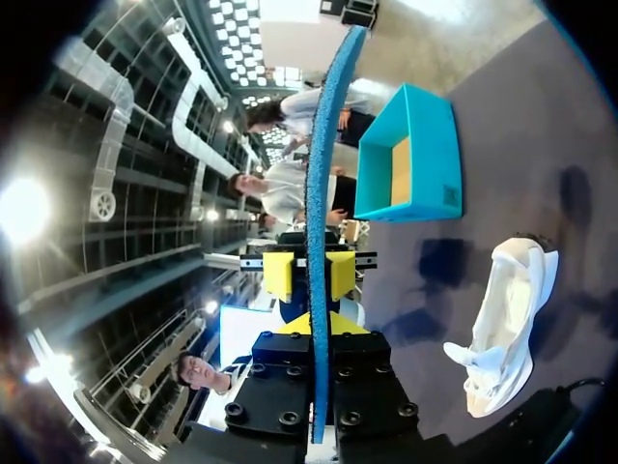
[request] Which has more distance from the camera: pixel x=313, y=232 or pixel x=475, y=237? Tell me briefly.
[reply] Pixel x=475, y=237 is more distant.
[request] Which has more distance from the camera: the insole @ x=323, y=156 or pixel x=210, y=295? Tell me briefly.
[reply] Pixel x=210, y=295 is more distant.
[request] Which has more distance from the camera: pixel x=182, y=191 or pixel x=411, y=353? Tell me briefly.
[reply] Pixel x=182, y=191 is more distant.
